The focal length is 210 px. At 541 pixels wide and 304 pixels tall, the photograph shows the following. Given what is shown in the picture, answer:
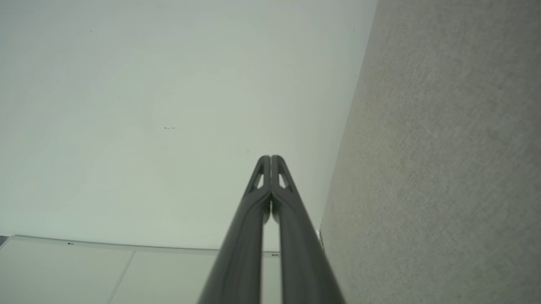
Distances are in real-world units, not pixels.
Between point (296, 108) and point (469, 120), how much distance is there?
0.392m

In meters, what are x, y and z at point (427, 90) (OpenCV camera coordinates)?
(0.135, -0.051, 0.173)

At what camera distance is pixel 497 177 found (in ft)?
0.396

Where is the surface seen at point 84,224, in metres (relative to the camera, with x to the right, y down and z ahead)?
(-0.668, 0.269, 0.716)

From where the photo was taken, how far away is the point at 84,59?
0.464 metres

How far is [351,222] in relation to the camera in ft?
1.102

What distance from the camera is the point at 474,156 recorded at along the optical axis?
0.134 meters

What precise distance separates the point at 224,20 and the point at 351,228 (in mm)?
471

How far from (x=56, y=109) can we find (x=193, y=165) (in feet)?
1.261

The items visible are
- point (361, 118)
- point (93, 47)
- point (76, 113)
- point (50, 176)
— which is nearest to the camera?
point (361, 118)

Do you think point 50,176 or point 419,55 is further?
point 50,176

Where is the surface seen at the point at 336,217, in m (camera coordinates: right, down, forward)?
(0.135, 0.138, 0.419)

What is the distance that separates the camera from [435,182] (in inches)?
6.50

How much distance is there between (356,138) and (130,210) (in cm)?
73.8

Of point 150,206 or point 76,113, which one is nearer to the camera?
point 76,113

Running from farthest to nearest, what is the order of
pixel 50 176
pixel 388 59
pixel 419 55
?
pixel 50 176, pixel 388 59, pixel 419 55

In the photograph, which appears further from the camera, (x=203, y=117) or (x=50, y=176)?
(x=50, y=176)

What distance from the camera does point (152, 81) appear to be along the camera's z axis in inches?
18.82

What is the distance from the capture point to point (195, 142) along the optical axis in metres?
0.549

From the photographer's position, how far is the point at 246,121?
0.515 meters

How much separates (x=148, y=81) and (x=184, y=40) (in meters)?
0.131

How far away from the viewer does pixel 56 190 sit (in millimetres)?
645

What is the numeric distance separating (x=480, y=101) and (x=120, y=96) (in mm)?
635
